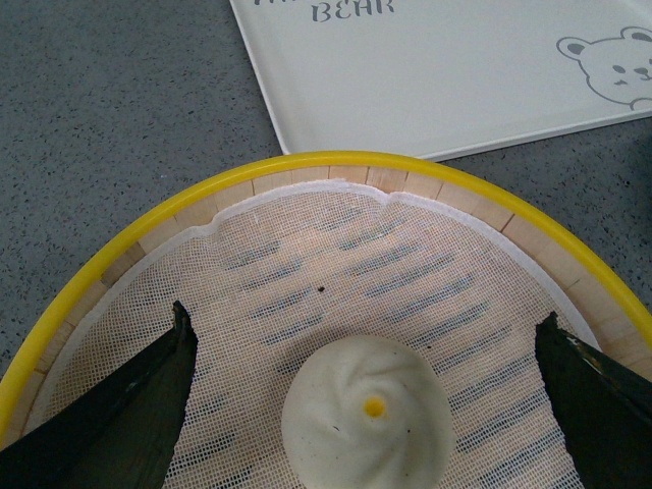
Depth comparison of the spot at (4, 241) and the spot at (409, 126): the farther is the spot at (409, 126).
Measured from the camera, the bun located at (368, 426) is 12.0 cm away.
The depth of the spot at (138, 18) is 33.9 cm.
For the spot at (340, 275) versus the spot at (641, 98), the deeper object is the spot at (641, 98).
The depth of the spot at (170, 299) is 16.8 cm.
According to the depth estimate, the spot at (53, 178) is 24.3 cm from the camera.
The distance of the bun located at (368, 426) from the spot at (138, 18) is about 37.2 cm.
